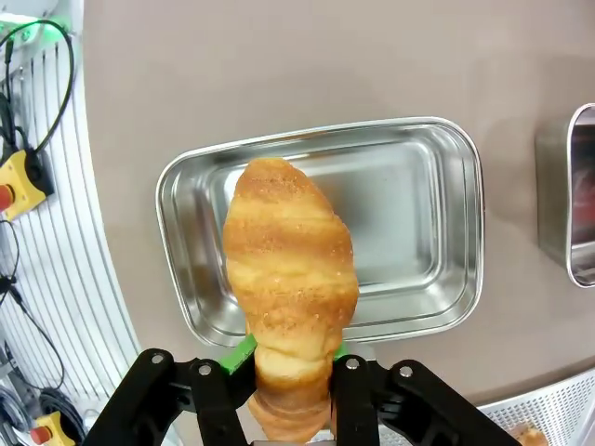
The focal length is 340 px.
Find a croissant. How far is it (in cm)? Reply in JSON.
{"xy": [289, 269], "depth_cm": 10.6}
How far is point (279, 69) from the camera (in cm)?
21.3
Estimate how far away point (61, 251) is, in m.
0.429
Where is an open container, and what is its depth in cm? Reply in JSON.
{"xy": [408, 213], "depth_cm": 22.7}
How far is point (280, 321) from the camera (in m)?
0.103
